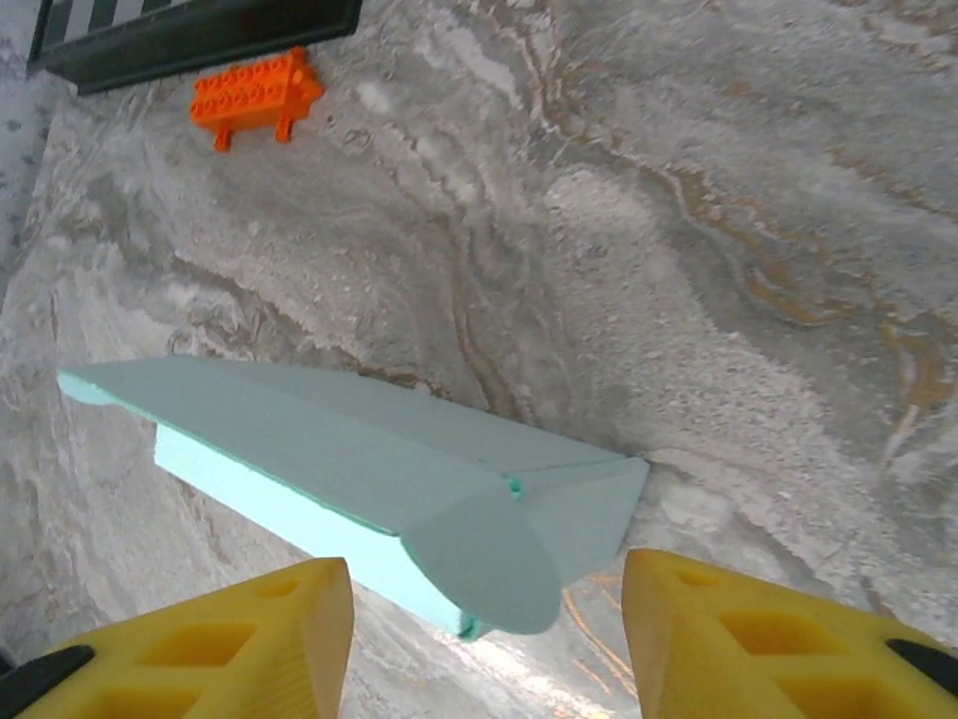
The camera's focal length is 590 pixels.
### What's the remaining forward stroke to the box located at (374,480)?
Approx. 3.7 centimeters.

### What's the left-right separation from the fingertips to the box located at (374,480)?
Left by 2.5 centimeters.

